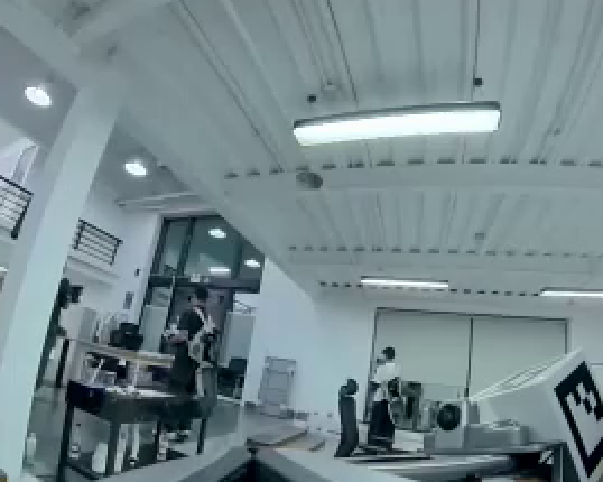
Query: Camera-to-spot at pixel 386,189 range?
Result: 8.9 feet
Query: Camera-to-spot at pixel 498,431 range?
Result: 0.5 feet
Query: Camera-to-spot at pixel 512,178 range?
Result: 8.1 feet
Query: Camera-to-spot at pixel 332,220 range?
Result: 12.8 feet
